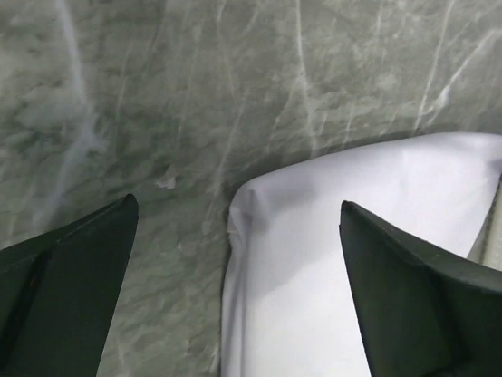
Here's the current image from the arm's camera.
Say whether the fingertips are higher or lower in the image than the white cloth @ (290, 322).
The fingertips are higher in the image.
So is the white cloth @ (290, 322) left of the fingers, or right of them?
From what I can see, right.
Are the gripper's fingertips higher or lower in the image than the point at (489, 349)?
In the image, the gripper's fingertips appear higher than the point at (489, 349).
